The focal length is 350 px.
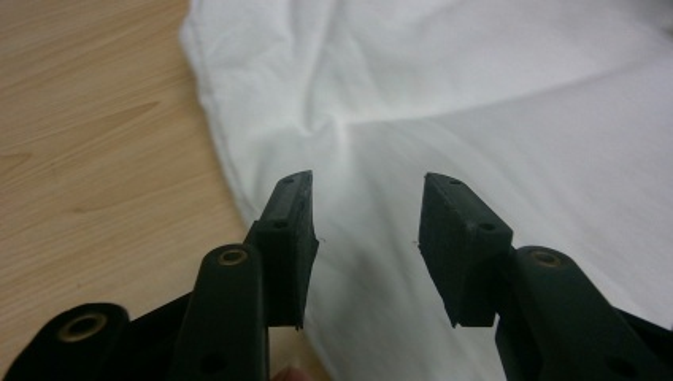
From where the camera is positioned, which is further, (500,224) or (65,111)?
(65,111)

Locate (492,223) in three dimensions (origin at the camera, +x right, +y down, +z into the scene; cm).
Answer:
(3.5, 0.7, 7.7)

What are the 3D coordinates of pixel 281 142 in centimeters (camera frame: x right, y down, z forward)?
(-3.0, -2.7, 18.7)

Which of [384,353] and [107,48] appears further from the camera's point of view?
[107,48]

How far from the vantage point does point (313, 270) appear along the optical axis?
0.495ft

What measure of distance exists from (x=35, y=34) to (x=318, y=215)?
0.256 metres

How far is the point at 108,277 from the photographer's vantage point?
15.4cm

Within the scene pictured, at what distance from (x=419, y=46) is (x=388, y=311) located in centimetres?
16.7

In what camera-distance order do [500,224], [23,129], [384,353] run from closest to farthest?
[500,224]
[384,353]
[23,129]

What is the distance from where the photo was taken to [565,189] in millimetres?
165

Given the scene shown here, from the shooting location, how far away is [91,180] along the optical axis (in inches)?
7.10

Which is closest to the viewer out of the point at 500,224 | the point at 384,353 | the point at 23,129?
the point at 500,224

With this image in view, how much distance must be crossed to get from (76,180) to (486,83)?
0.768 ft

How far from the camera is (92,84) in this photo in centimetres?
21.7

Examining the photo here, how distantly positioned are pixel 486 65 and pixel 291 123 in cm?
12.5

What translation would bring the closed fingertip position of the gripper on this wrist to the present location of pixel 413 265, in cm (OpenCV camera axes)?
(2.4, 2.5, 3.7)

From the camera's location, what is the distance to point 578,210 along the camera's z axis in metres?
0.159

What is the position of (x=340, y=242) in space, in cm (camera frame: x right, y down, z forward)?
(0.2, 2.3, 15.7)

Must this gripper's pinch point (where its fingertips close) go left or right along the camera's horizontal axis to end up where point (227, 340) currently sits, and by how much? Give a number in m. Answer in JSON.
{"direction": "left", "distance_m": 0.026}

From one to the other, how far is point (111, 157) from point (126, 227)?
4.7cm

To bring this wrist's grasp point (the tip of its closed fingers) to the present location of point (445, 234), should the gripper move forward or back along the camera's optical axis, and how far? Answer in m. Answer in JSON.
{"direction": "back", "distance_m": 0.025}

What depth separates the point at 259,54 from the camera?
0.739ft

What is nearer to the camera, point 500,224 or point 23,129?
point 500,224

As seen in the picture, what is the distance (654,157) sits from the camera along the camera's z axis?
0.565 feet

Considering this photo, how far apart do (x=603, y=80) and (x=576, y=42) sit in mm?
36

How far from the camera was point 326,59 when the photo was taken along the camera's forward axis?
8.65 inches

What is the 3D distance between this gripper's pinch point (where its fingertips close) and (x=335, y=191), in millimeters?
58
